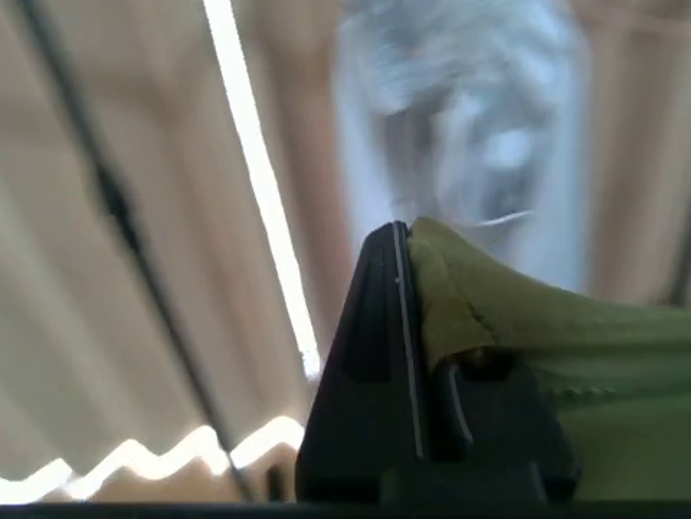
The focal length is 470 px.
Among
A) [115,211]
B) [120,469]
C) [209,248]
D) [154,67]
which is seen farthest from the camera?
[120,469]

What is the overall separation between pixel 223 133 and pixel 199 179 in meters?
0.087

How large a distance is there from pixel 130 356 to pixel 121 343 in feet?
0.126

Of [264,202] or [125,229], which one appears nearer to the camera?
[125,229]

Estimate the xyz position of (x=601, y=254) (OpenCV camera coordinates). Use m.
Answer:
(0.495, -0.010, 0.880)

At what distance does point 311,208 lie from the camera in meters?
0.827

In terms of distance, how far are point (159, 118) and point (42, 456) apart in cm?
86.2

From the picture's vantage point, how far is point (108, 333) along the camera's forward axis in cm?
92.9

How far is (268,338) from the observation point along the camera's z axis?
95.8cm

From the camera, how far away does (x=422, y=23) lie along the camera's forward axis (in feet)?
1.579

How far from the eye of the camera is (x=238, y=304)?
0.904 meters

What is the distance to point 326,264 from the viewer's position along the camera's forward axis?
2.928 feet

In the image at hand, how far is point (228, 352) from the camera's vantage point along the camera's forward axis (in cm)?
95.8

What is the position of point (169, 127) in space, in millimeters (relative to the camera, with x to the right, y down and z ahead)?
(-257, -193, 702)

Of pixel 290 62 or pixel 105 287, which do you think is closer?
pixel 290 62

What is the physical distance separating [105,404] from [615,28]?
1.174 metres

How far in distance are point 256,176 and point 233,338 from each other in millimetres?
342

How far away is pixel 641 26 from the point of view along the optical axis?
2.167ft

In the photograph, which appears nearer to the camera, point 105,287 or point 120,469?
point 105,287

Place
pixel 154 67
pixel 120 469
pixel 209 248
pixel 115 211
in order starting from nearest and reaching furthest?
pixel 115 211 < pixel 154 67 < pixel 209 248 < pixel 120 469

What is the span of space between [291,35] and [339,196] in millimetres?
268

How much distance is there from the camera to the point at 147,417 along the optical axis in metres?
1.075

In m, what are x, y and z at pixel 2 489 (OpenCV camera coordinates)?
(-0.797, 0.536, 1.136)
